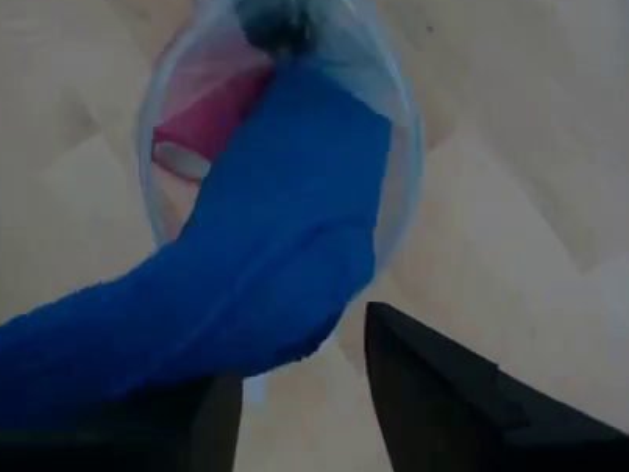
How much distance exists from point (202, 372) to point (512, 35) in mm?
297

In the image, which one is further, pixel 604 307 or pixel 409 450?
pixel 604 307

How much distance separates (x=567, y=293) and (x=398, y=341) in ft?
0.749

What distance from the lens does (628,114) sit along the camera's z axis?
0.998 ft

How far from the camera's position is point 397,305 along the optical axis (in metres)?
0.269

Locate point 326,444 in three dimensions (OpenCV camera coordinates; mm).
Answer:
(6, 103, 253)

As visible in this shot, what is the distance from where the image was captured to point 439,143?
287mm

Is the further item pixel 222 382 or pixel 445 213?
pixel 445 213

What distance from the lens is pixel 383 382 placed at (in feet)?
0.311

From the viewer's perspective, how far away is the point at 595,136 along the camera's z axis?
299mm

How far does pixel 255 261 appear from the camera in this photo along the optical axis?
0.288 ft

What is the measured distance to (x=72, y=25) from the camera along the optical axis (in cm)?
26.9

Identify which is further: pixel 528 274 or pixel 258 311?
pixel 528 274

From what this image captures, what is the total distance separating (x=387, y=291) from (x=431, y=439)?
19.4 cm

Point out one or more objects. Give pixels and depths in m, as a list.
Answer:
- bandage (252,278): 0.086 m

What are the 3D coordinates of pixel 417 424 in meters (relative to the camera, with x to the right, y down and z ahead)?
(0.016, 0.029, 0.081)

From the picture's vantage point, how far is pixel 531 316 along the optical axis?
10.92 inches

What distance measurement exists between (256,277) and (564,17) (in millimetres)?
301
